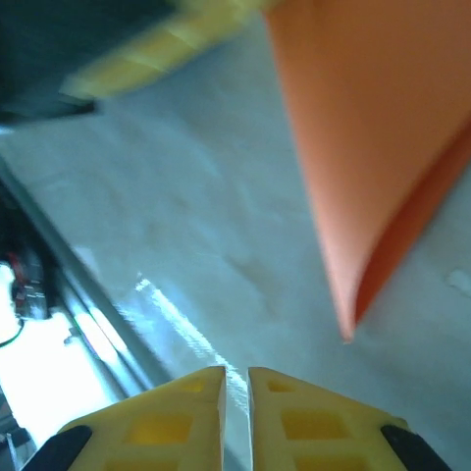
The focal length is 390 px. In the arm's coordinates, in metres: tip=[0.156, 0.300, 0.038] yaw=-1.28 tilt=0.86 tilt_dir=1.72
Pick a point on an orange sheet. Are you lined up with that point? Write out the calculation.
Orange sheet: at (396, 85)
Spot straight below the gripper: (314, 338)
Error right in the picture ≈ 0.015 m
Error up in the picture ≈ 0.068 m
Picture right, in the arm's axes = (cos(yaw), sin(yaw)) = (cos(-1.28), sin(-1.28)) = (0.287, -0.958)
Picture up, in the arm's axes = (-sin(yaw), cos(yaw)) = (0.958, 0.287)
Move = error right * picture right + error up * picture up = 0.015 * (0.287, -0.958) + 0.068 * (0.958, 0.287) = (0.069, 0.005) m
Goal = tip + move = (0.156, 0.300) + (0.069, 0.005) = (0.225, 0.305) m
Length of the move = sqrt(0.069^2 + 0.005^2) = 0.069 m
Lined up (within 0.02 m)? 0.069 >= 0.02, so no
